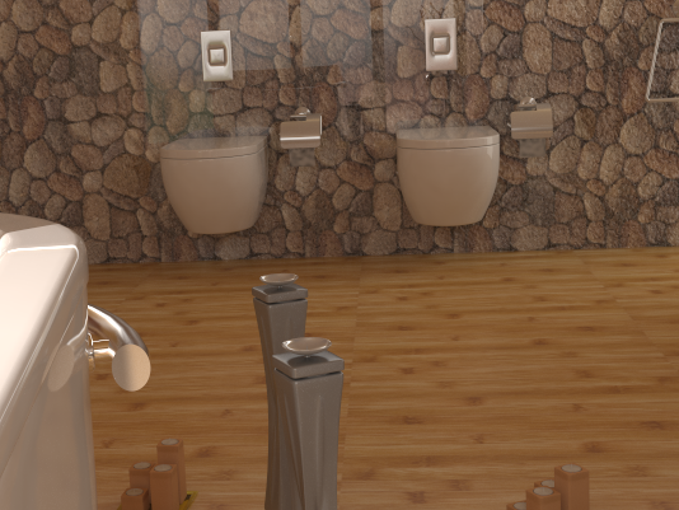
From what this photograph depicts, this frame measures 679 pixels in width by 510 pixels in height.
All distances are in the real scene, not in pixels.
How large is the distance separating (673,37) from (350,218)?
1.41m

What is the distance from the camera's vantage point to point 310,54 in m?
4.43

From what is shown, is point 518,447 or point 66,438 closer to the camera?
point 66,438

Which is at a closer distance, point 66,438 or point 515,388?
point 66,438

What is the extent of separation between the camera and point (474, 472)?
7.64 ft

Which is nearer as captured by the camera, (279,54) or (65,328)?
(65,328)

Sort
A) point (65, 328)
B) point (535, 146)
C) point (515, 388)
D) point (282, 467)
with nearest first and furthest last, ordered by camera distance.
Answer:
point (65, 328) → point (282, 467) → point (515, 388) → point (535, 146)

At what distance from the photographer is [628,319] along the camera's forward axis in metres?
3.47

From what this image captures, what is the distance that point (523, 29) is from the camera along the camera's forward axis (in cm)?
439

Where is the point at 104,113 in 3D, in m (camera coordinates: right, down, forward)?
(-0.95, -0.57, 4.51)

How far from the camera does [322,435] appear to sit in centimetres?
154

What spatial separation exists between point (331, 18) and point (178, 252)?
1.13m

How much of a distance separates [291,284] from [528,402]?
38.1 inches

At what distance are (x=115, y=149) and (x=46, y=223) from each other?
331 cm

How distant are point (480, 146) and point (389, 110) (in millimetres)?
580

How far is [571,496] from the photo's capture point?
6.55 feet

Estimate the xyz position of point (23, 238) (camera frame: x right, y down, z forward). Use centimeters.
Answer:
(-34, -2, 120)

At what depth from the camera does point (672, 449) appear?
7.96ft

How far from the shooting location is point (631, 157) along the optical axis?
446 cm

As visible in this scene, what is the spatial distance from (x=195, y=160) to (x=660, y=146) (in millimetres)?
1813

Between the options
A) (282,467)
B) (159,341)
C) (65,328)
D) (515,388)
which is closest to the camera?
(65,328)

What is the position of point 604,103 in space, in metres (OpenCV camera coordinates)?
(1.02, -0.59, 4.43)

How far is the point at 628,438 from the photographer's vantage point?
2497mm
